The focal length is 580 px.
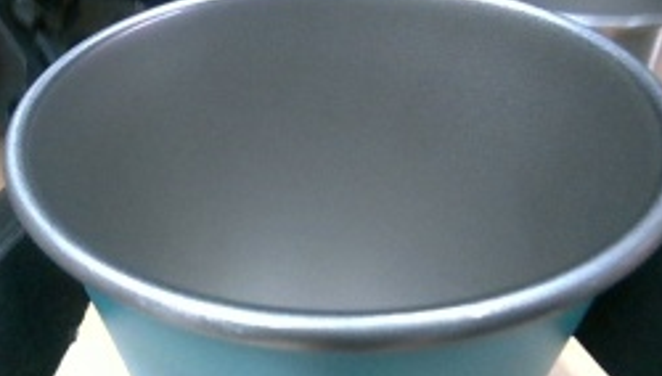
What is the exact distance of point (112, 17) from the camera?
0.27 meters

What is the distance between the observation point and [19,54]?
0.20 metres

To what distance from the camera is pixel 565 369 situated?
18.1cm

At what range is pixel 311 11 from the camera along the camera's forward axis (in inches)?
4.60

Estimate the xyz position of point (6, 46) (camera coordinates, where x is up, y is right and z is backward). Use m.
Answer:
(0.054, -0.123, -0.202)

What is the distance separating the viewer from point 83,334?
19.2cm

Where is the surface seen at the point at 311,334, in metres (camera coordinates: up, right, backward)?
(-0.013, -0.002, -0.050)

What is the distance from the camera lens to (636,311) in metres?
0.08

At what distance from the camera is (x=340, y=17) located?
11.7 centimetres

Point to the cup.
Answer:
(348, 181)

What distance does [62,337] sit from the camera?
0.08 m
